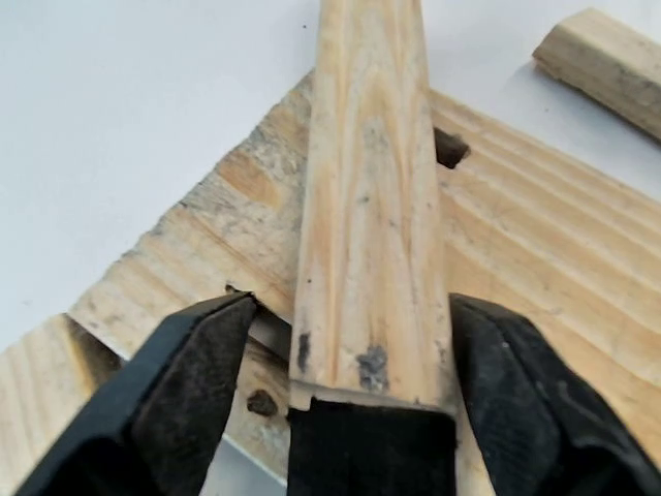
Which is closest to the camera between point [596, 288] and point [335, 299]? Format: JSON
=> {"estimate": "point [335, 299]"}
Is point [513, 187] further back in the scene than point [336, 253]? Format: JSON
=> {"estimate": true}
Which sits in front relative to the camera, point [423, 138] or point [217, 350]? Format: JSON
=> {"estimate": "point [217, 350]"}
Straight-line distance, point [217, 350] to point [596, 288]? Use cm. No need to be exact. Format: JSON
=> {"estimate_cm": 12}
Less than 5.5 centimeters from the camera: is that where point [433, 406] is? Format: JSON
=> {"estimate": false}
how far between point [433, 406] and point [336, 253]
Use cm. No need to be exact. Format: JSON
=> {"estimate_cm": 4}
